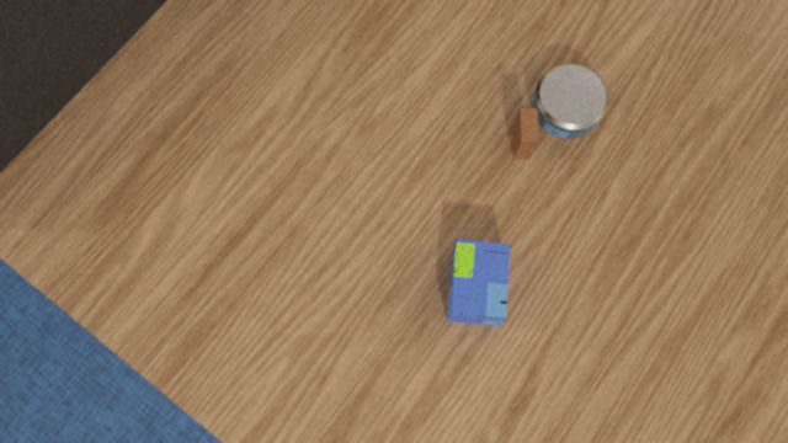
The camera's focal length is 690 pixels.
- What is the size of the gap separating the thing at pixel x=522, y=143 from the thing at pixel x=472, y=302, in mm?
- 117mm.
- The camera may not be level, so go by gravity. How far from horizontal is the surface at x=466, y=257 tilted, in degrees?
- 0 degrees.
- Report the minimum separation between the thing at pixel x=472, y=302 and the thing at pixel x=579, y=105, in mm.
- 160mm.
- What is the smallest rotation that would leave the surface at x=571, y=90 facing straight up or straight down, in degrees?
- 0 degrees.
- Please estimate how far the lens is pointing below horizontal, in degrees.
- 74 degrees.
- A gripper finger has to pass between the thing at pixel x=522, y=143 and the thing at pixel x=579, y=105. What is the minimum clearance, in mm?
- 12mm.
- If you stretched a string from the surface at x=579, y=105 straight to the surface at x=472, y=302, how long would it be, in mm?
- 269mm.
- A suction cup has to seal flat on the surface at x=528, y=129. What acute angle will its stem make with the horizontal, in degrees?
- 89 degrees.
